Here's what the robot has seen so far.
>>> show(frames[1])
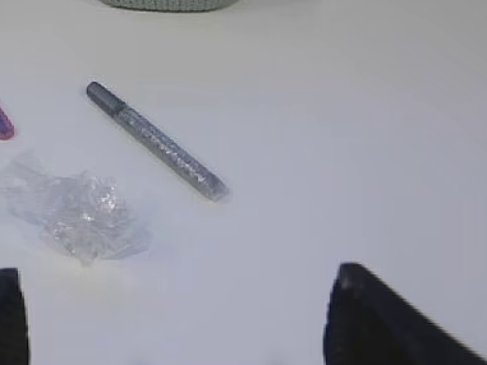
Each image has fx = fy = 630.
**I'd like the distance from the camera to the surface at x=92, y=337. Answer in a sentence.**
It's about 0.345 m away.

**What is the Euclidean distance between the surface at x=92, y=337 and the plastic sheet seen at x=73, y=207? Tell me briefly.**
Looks like 0.088 m.

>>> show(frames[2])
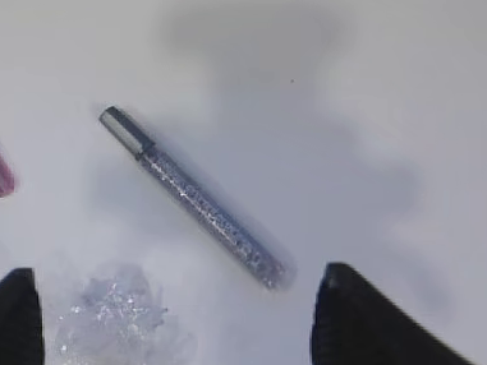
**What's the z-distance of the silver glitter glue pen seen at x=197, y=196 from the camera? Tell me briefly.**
Maybe 0.321 m.

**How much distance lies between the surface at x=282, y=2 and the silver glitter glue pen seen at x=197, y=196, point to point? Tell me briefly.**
Somewhere around 0.124 m.

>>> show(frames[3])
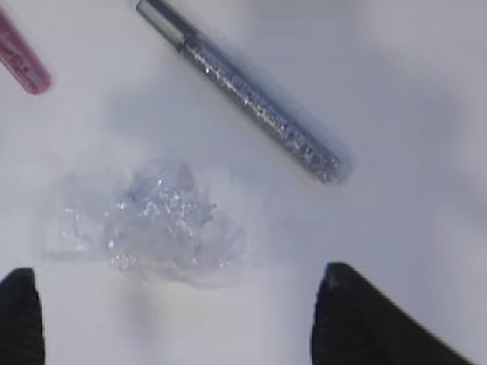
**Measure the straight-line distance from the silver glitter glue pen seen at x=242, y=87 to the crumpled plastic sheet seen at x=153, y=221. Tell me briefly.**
~0.079 m

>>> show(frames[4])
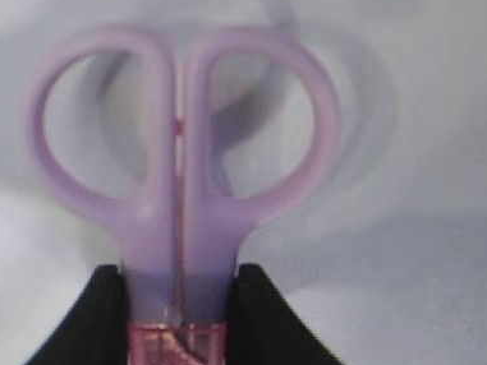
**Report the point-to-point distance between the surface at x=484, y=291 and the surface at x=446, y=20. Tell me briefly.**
approx 0.056 m

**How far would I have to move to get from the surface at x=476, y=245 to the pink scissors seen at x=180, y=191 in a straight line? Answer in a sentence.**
I get 0.060 m.

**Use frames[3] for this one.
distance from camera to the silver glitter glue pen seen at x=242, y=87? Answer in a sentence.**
The silver glitter glue pen seen at x=242, y=87 sits about 0.297 m away.

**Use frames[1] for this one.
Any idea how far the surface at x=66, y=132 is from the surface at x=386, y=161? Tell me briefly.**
Best guess: 0.220 m.

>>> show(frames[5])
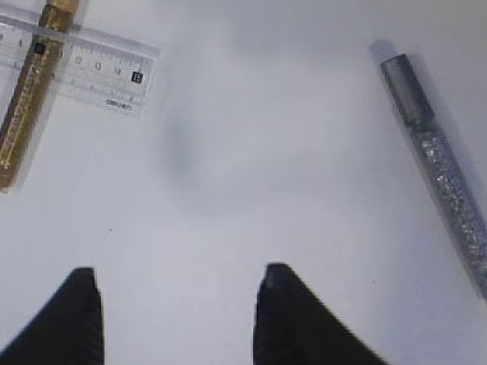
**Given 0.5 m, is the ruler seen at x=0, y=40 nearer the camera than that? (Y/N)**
Y.

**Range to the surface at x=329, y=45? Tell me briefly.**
Roughly 0.305 m from the viewpoint.

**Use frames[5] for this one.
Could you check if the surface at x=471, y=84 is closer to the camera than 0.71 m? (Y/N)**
Y.

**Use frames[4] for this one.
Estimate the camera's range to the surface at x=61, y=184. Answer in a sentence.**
It's about 0.116 m away.

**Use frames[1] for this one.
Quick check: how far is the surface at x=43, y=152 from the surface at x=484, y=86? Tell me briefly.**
~0.325 m

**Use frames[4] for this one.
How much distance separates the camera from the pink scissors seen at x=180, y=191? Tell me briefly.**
About 0.115 m.

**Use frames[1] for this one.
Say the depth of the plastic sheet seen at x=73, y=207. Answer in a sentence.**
It's about 0.392 m away.

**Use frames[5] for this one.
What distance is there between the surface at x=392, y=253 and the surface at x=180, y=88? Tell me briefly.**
Just about 0.132 m.

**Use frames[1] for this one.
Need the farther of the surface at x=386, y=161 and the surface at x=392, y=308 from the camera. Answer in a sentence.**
I'd go with the surface at x=386, y=161.

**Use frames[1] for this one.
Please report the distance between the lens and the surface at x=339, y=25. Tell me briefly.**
0.514 m.

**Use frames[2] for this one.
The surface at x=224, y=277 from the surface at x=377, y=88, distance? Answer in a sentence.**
It comes to 0.131 m.

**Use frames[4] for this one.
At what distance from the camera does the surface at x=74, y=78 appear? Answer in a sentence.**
The depth is 0.111 m.

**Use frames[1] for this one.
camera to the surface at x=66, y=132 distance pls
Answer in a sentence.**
I'd say 0.427 m.

